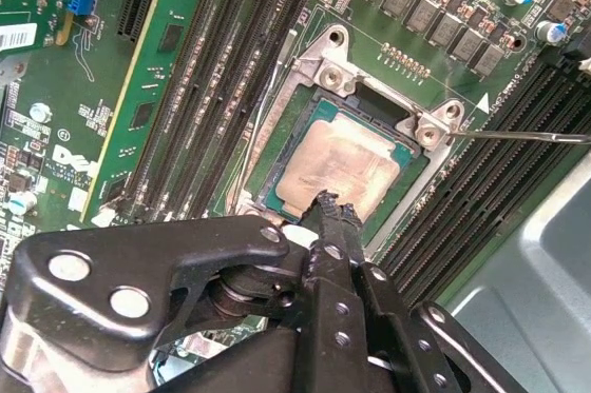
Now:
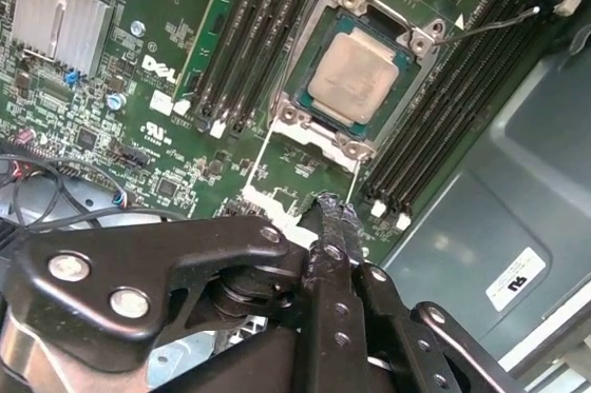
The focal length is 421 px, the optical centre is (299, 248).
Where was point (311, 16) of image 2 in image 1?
[278, 96]
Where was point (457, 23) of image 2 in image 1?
[480, 105]
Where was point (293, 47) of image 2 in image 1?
[255, 136]
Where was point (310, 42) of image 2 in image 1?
[278, 129]
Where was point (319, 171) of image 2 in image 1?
hidden
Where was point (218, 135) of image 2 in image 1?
hidden
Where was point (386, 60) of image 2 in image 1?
[383, 155]
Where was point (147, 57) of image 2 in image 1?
[58, 147]
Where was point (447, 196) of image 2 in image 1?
[463, 316]
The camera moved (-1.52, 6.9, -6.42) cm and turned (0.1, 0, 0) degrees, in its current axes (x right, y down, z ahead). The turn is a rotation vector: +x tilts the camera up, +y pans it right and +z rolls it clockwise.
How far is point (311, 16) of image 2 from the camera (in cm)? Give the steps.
In image 1: (278, 96)
Lens distortion: small
With the camera's turn undone = (278, 96) rotated by (-0.1, 0, 0) degrees = (278, 97)
Parallax in y = 97 - 16 = 81 px
Pixels from centre = 97 - 248 = -151 px
Depth = (focal length * move down - pixels from centre * move ahead) / parallax = (421 * 6.9 - (-151) * (-6.42)) / 81 = (2904.9 - 969.42) / 81 = 1935.48 / 81 = 23.9 cm
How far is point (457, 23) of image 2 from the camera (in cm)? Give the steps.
In image 1: (480, 105)
Lens distortion: small
With the camera's turn undone = (480, 105) rotated by (-0.1, 0, 0) degrees = (480, 106)
Parallax in y = 106 - 23 = 83 px
Pixels from centre = 106 - 248 = -142 px
Depth = (focal length * move down - pixels from centre * move ahead) / parallax = (421 * 6.9 - (-142) * (-6.42)) / 83 = (2904.9 - 911.64) / 83 = 1993.26 / 83 = 24.0 cm
